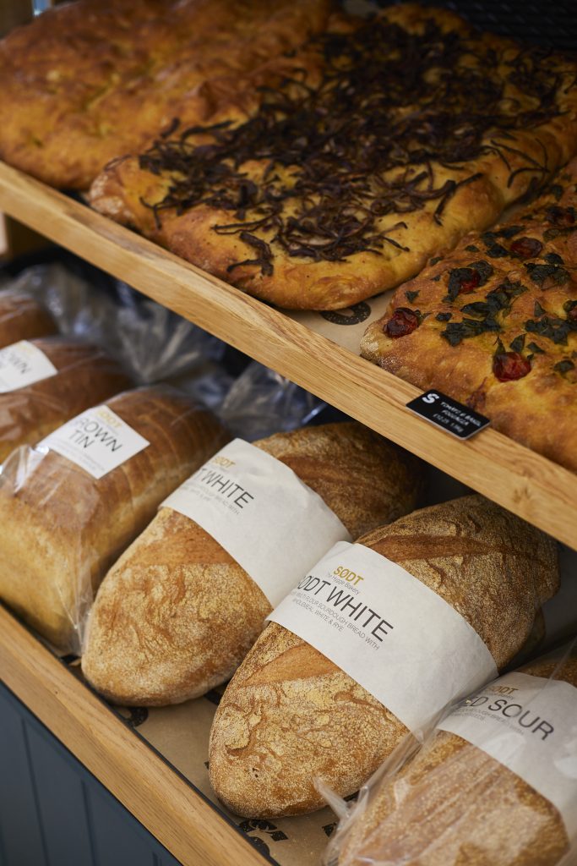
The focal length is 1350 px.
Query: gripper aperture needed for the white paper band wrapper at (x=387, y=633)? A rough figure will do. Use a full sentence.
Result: Width-wise, the white paper band wrapper at (x=387, y=633) comes in at 8 cm.
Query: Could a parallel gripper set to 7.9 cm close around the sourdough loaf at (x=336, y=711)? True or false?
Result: false
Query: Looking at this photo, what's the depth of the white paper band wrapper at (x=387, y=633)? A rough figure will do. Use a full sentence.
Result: In this image, the depth of the white paper band wrapper at (x=387, y=633) is roughly 95 cm.
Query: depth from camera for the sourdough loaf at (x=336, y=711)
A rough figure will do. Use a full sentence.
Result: Measured from the camera, the sourdough loaf at (x=336, y=711) is 95 cm away.
